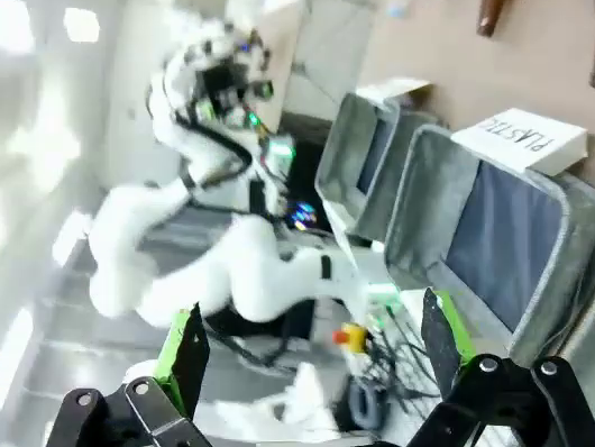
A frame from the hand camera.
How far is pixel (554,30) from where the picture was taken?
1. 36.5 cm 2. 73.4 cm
1. 36.5 cm
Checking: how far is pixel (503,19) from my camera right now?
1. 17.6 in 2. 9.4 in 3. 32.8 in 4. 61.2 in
1. 17.6 in
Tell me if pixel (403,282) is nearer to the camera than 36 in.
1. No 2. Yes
2. Yes
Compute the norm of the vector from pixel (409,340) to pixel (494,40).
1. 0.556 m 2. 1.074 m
1. 0.556 m
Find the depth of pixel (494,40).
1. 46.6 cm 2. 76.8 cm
1. 46.6 cm
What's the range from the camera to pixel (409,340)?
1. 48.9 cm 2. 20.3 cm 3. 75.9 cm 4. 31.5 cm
3. 75.9 cm
